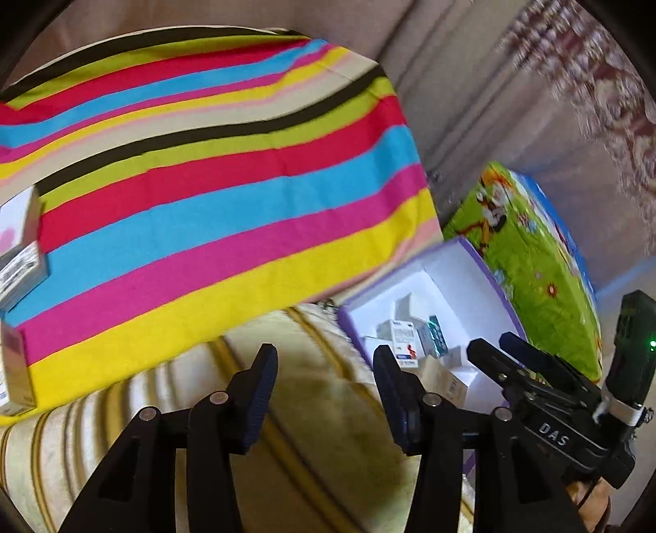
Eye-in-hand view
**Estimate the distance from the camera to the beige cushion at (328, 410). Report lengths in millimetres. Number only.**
125

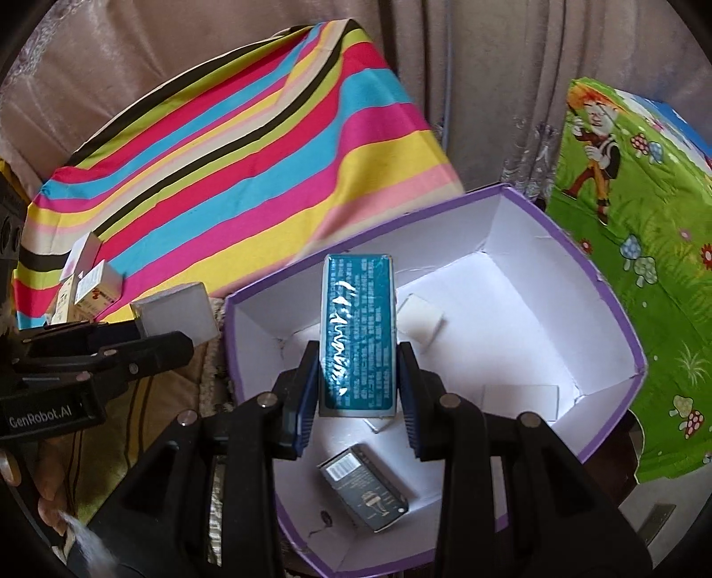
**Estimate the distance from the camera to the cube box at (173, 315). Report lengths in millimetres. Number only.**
117

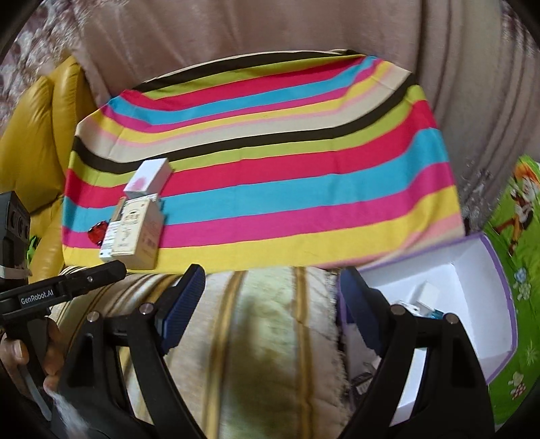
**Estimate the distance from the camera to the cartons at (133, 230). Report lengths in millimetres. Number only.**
238

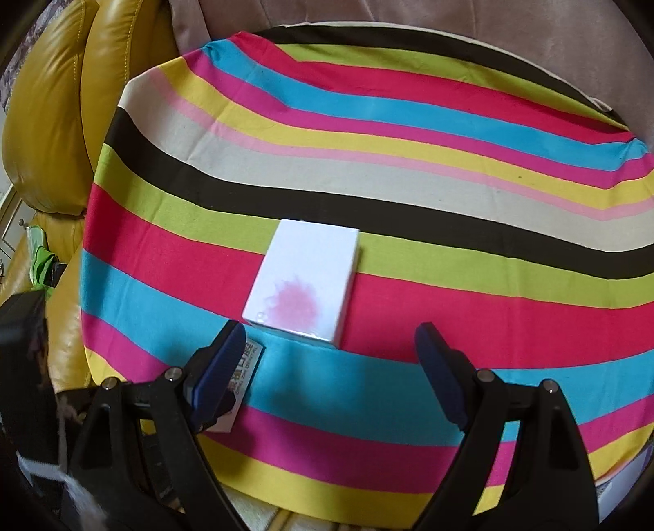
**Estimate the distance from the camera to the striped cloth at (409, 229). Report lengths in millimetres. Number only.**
230

